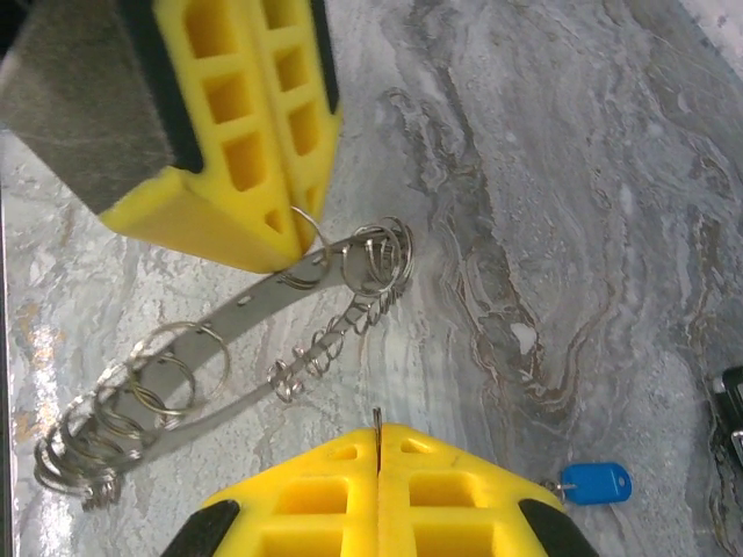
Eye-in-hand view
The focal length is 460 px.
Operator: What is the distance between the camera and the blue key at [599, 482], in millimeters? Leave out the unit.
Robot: 268
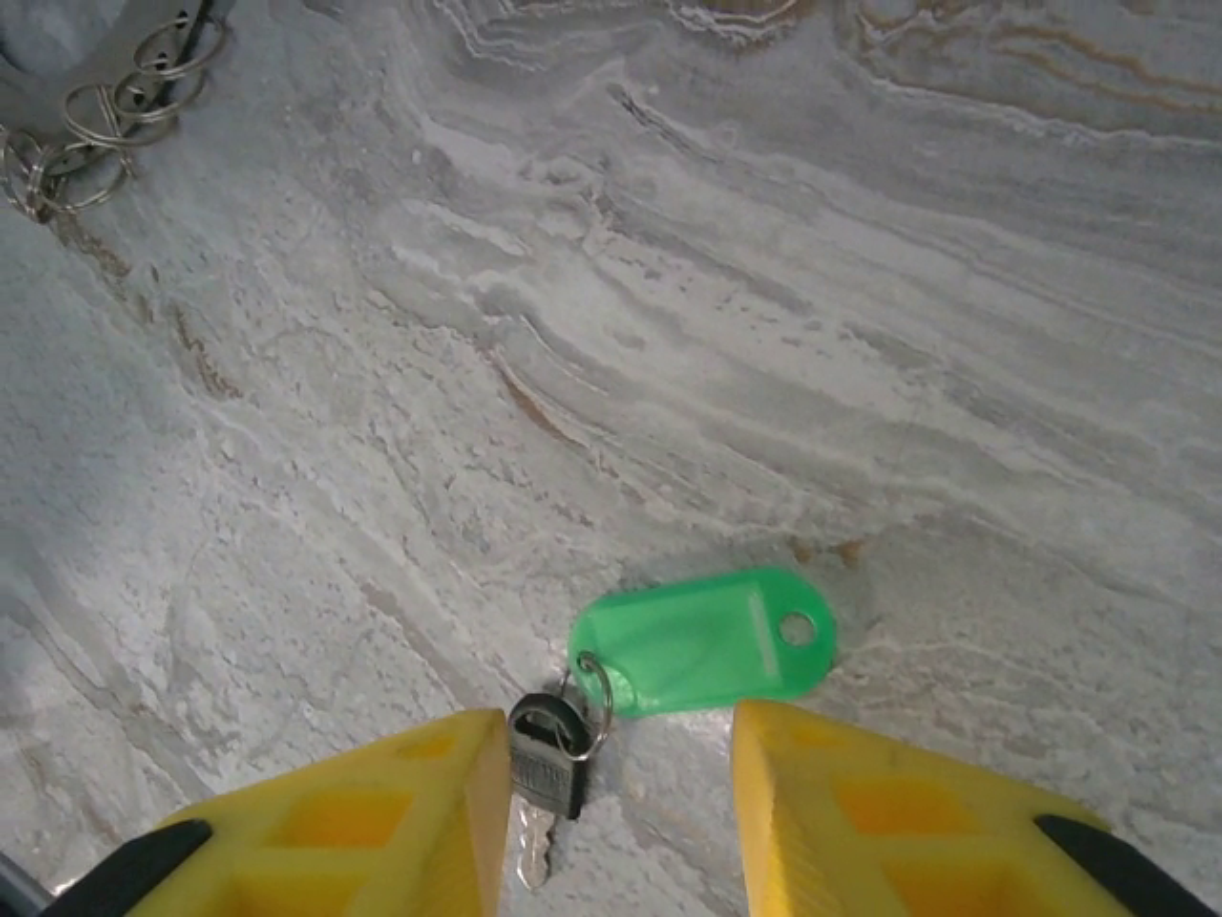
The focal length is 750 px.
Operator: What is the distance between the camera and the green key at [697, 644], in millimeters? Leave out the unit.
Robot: 128
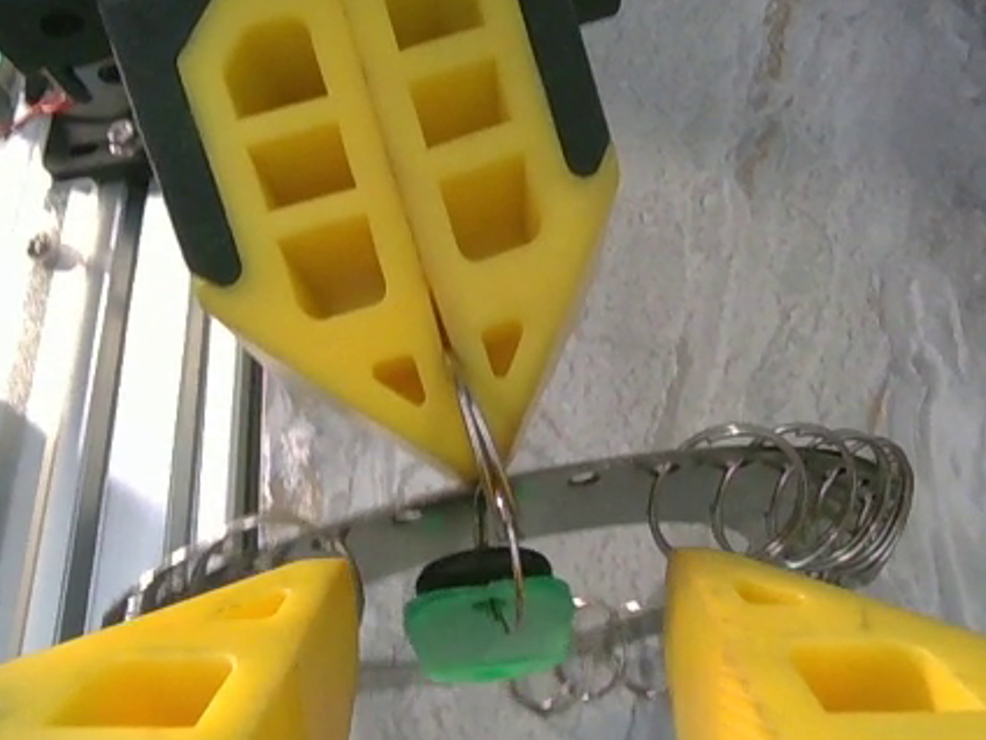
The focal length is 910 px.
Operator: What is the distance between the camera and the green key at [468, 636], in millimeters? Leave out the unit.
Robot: 106
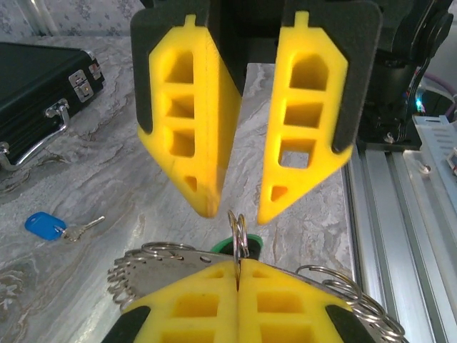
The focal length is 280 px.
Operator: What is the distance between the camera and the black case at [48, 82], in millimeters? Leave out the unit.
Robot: 358
